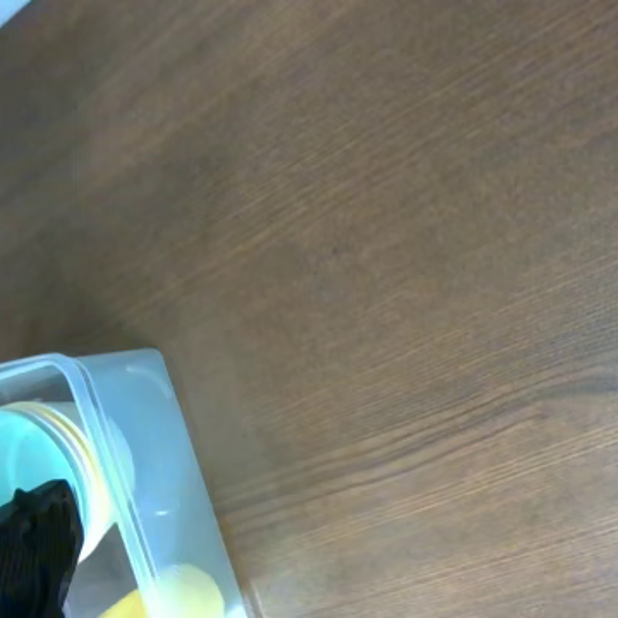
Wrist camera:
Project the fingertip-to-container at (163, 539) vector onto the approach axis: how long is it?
~173 mm.
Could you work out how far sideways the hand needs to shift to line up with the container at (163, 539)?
112 mm to the left.
